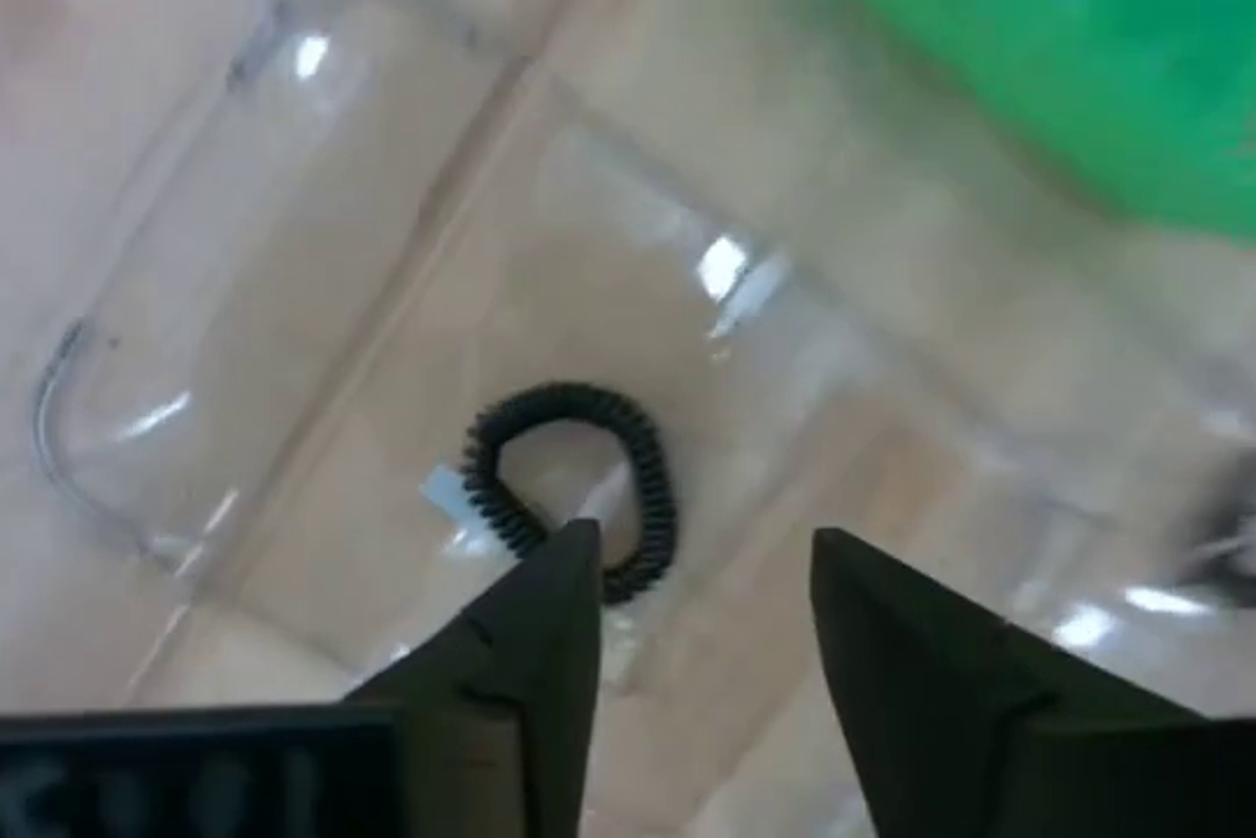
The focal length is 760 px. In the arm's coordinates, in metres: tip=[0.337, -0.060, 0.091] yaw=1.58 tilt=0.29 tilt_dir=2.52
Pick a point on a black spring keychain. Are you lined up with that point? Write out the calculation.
Black spring keychain: at (552, 403)
Going straight down, the gripper lands at: (638, 469)
Gap right in the picture ≈ -0.021 m
Gap up in the picture ≈ 0.016 m
Picture right, in the arm's axes = (cos(yaw), sin(yaw)) = (cos(1.58), sin(1.58)) = (-0.009, 1.000)
Picture up, in the arm's axes = (-sin(yaw), cos(yaw)) = (-1.000, -0.009)
Move = gap right × picture right + gap up × picture up = -0.021 × (-0.009, 1.000) + 0.016 × (-1.000, -0.009) = (-0.016, -0.021) m
Goal = tip + move = (0.337, -0.060) + (-0.016, -0.021) = (0.321, -0.081) m
Distance to move = √((-0.016)² + (-0.021)²) = 0.026 m
Lined up (within 0.02 m)? 0.026 ≥ 0.02, so no
